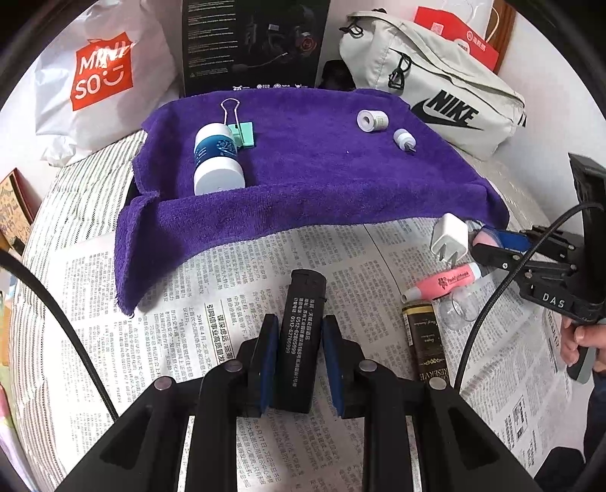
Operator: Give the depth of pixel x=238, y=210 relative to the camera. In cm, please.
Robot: Around 12.9 centimetres.
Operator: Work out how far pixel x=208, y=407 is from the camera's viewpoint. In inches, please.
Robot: 2.2 inches or so.
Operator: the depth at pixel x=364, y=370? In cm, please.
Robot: Approximately 7.5 centimetres.
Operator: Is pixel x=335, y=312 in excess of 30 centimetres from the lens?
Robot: No
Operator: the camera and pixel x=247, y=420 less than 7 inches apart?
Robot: Yes
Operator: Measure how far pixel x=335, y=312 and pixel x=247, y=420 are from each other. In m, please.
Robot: 0.079 metres
